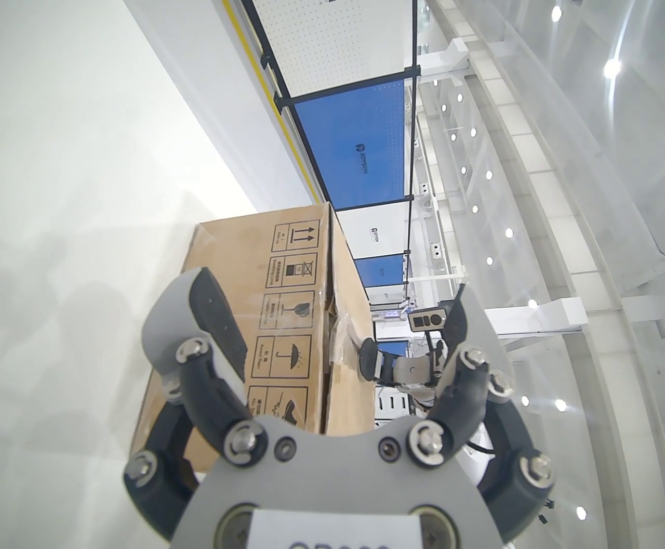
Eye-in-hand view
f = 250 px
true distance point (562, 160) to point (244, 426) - 23 ft.
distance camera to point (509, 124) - 17 ft.
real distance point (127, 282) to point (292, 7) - 7 ft.
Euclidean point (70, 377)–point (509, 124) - 24 ft.
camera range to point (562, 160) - 15 ft.
